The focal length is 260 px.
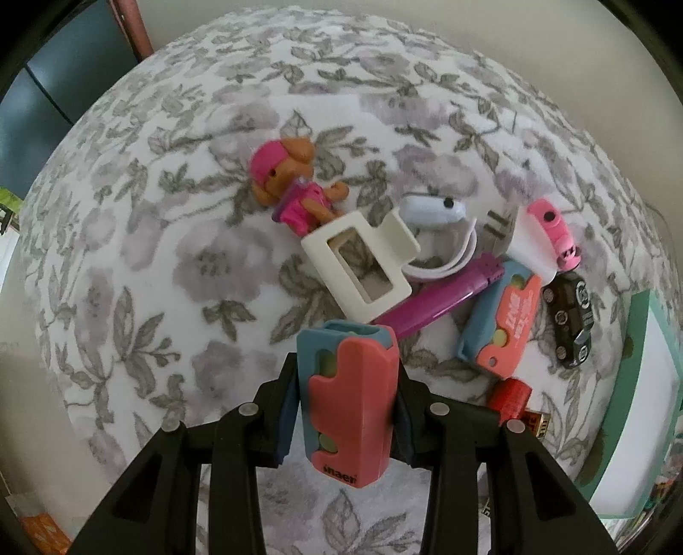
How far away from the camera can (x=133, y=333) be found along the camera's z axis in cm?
14.0

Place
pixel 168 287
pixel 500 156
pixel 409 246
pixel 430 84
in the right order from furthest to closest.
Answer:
pixel 430 84
pixel 500 156
pixel 168 287
pixel 409 246

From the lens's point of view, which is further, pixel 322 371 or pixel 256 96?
pixel 256 96

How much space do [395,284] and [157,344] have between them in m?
0.151

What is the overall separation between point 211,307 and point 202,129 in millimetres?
163

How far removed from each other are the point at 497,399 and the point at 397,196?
142 millimetres

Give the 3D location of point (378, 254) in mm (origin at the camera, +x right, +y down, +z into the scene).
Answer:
(18, -19, 123)

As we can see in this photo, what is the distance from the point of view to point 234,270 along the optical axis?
0.150 m

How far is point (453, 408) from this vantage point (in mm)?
75

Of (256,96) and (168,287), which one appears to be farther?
(256,96)

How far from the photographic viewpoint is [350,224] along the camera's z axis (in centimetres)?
12.5

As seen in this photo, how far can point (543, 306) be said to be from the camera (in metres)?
0.148

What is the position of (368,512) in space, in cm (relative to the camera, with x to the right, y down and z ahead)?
(1.7, 13.4, 11.8)

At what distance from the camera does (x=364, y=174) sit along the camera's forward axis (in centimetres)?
16.7

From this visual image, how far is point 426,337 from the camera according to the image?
0.470 ft

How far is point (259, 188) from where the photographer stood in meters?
0.146

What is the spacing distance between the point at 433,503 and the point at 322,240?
11.2 cm
